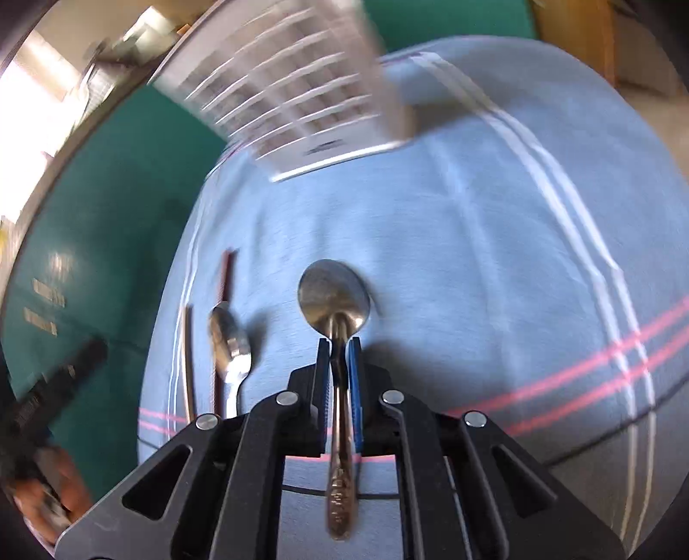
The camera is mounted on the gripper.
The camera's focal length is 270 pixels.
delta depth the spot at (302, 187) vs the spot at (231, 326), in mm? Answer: 49 millimetres
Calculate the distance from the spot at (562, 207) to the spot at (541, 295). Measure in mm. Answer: 53 millimetres
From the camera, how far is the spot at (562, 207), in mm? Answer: 102 millimetres
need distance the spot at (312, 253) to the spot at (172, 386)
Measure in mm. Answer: 178 millimetres
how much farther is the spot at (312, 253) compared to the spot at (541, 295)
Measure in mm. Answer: 77 millimetres
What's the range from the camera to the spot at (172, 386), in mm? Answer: 190 millimetres
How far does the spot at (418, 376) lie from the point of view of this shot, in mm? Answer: 111 millimetres
